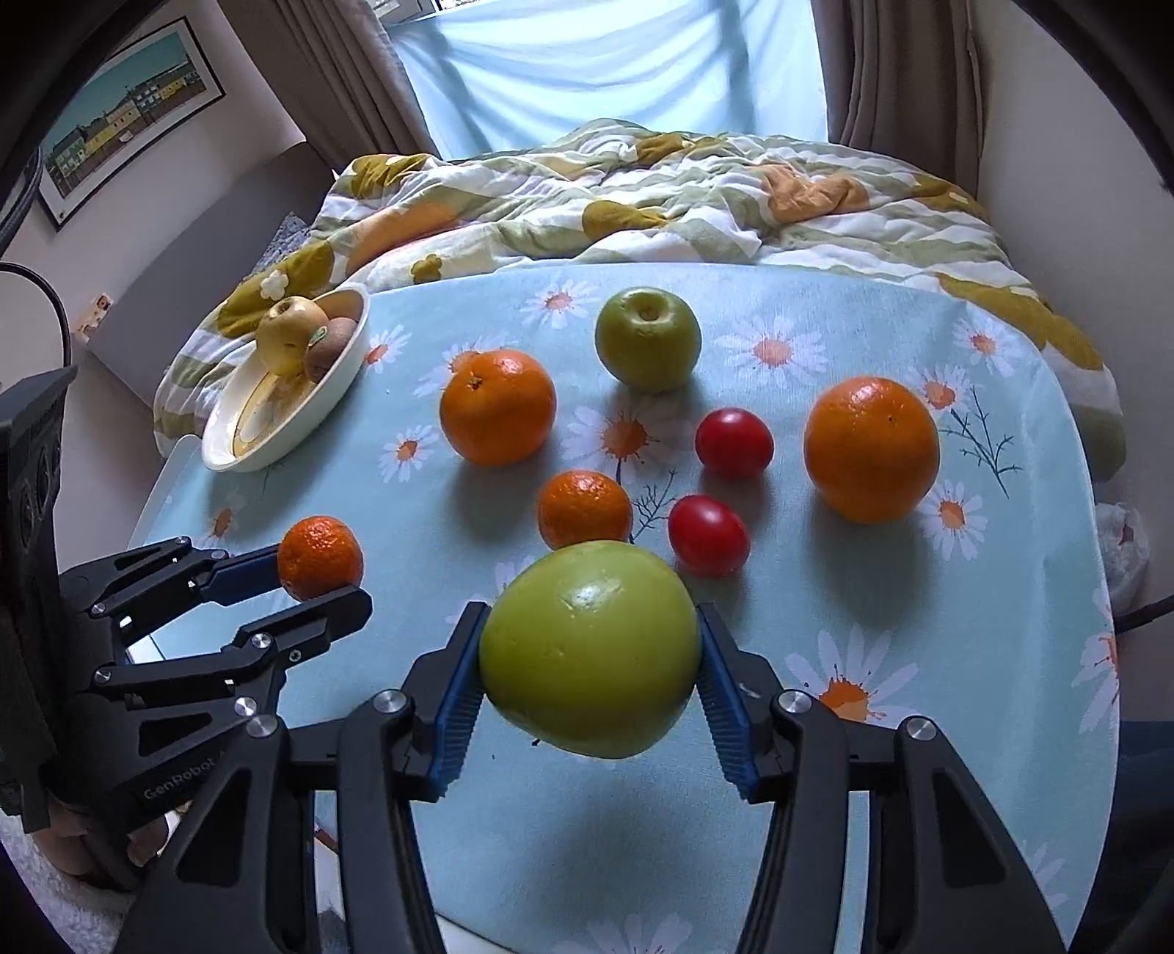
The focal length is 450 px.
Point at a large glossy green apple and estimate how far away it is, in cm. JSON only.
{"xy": [588, 643], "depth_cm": 8.7}
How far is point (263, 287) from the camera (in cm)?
74.3
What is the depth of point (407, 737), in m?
0.071
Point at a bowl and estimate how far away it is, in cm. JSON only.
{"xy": [263, 415], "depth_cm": 32.2}
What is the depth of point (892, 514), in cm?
14.1
